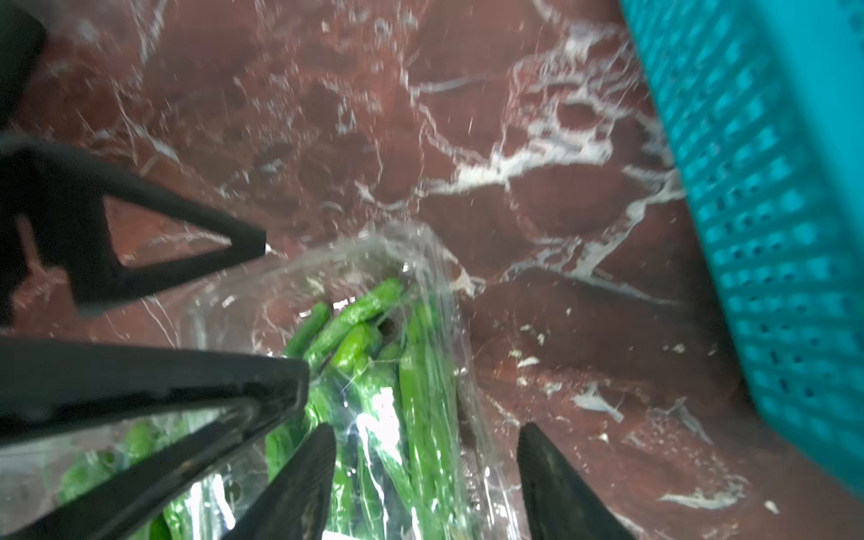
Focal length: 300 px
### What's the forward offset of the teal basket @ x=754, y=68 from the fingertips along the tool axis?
2.2 inches.

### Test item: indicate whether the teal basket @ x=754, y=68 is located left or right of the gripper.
Right.

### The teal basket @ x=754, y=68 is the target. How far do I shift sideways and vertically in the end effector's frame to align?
Right 4.3 inches, up 3.8 inches.

